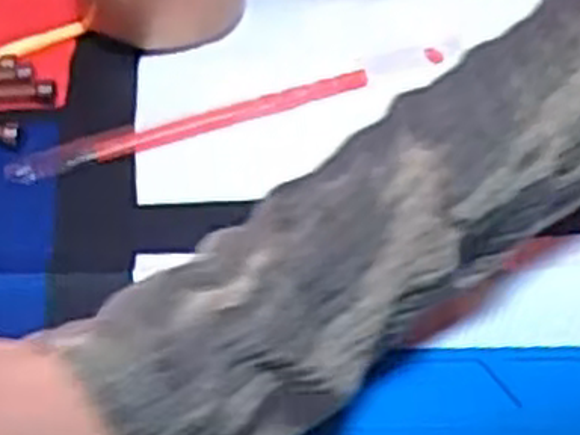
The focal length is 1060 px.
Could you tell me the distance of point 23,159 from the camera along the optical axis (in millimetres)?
492

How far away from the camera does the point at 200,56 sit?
1.785 feet

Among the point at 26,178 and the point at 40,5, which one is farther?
the point at 40,5

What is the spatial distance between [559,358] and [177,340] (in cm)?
15.7

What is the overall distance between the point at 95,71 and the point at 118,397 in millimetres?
295

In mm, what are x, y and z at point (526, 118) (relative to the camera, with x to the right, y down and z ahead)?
(75, -31, 342)

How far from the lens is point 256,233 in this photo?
0.312 metres

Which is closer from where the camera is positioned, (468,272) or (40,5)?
(468,272)

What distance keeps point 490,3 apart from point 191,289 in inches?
12.42

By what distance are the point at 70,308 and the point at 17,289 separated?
0.079 ft

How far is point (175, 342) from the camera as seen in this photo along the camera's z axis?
0.937 feet

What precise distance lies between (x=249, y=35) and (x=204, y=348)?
0.974 feet

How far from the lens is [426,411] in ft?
1.212

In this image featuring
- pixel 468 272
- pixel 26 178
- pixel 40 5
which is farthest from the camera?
pixel 40 5

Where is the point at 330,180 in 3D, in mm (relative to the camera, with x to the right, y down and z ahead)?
(12, -11, 330)

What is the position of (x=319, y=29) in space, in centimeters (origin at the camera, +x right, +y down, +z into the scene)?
(1.5, -9.8, 56.4)

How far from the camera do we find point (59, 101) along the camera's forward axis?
51.8 cm

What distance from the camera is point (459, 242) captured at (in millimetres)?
333

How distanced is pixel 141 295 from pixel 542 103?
0.471ft

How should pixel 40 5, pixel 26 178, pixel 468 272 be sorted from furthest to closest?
pixel 40 5 → pixel 26 178 → pixel 468 272

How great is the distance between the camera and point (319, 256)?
0.310 meters

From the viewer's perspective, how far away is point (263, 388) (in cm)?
29.9
